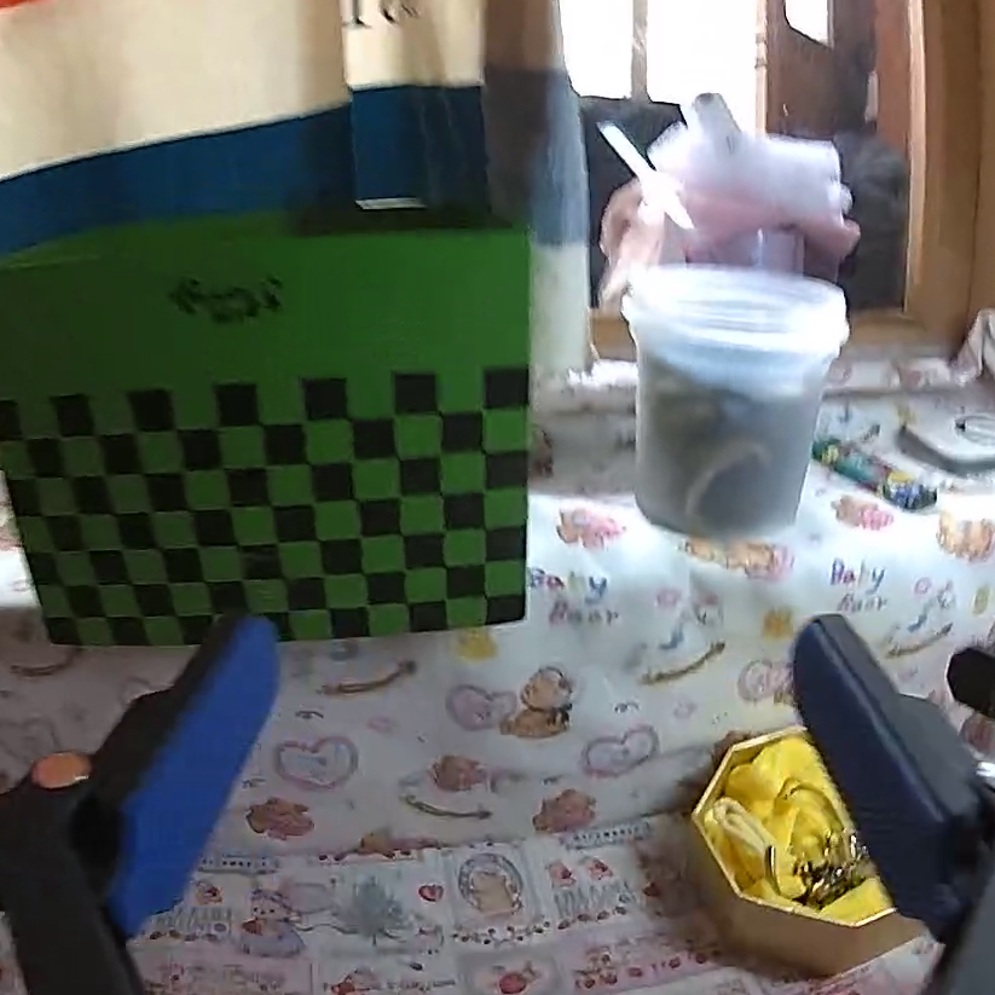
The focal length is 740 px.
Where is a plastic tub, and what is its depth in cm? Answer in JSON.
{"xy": [736, 348], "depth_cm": 28.0}
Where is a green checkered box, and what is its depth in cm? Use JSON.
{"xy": [279, 420], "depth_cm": 20.9}
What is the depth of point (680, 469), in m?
0.307
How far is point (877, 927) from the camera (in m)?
0.214
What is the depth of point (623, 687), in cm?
29.8
